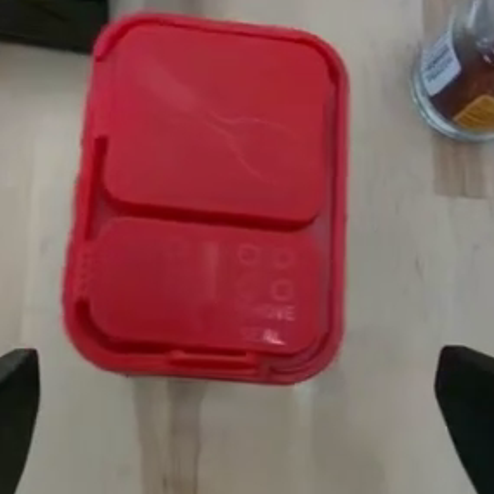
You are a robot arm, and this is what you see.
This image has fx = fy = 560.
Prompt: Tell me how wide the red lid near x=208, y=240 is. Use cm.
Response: Probably around 4.6 cm.

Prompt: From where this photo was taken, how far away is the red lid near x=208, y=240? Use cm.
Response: Its depth is about 9.4 cm.

